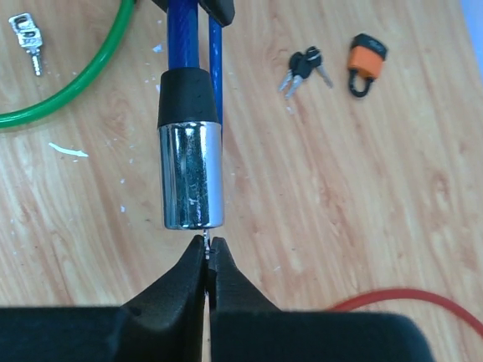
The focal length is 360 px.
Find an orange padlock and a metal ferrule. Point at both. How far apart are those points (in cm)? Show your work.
Orange padlock: pixel (368, 50), depth: about 43.9 cm
Metal ferrule: pixel (191, 140), depth: about 12.9 cm
Difference in the image plane: about 24.7 cm
Depth difference = 43.9 - 12.9 = 31.0 cm
Total distance = sqrt(difference in the image plane^2 + depth difference^2) = sqrt(24.7^2 + 31.0^2) = 39.6 cm
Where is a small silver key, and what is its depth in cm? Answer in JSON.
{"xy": [26, 29], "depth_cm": 31.5}
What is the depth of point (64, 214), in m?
0.32
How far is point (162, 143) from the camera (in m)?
0.13
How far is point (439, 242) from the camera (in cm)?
49.3
